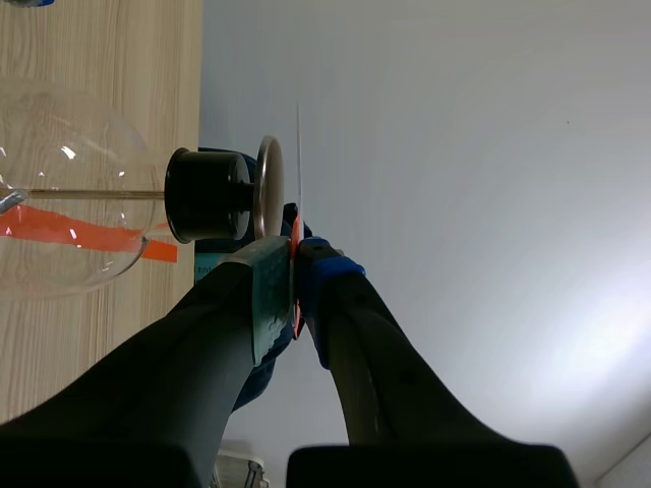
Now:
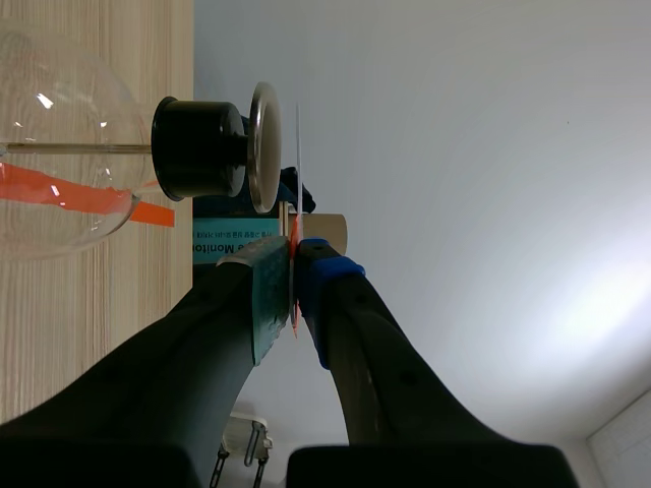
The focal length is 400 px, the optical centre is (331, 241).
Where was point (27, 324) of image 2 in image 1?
[32, 360]
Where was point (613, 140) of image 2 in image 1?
[604, 176]
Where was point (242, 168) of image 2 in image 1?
[247, 213]
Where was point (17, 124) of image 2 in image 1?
[41, 173]
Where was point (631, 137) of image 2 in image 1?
[621, 173]
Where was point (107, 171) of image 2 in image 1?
[122, 215]
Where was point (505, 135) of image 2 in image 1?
[499, 171]
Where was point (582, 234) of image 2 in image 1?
[579, 267]
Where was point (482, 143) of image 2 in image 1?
[477, 179]
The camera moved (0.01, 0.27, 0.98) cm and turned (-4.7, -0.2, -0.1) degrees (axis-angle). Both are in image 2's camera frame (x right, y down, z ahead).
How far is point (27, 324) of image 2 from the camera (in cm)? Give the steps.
Match in image 1: (32, 360)
Lens distortion: small
Corrected for the turn = (32, 360) rotated by (4.7, 0.2, 0.1) degrees = (40, 324)
Parallax in x = 40 - 27 = 13 px
Pixels from centre = 40 - 331 = -291 px
Depth = (focal length * move right - pixels from centre * move ahead) / parallax = (400 * 0.01 - (-291) * 0.98) / 13 = (4 - (-285.18)) / 13 = 289.18 / 13 = 22.2 cm
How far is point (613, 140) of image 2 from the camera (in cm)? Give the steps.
Match in image 1: (604, 176)
Lens distortion: small
Corrected for the turn = (604, 176) rotated by (4.7, 0.2, 0.1) degrees = (611, 142)
Parallax in x = 611 - 613 = -2 px, too small to triangulate
Depth ≈ 101.4 cm
